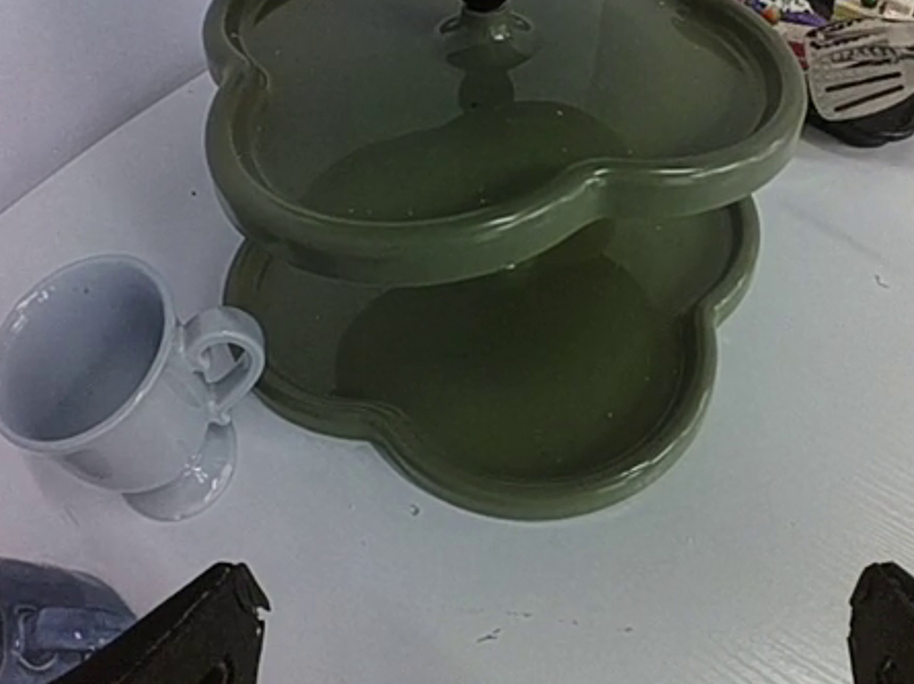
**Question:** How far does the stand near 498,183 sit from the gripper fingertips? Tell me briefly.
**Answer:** The stand near 498,183 sits 13.9 centimetres from the gripper's fingertips.

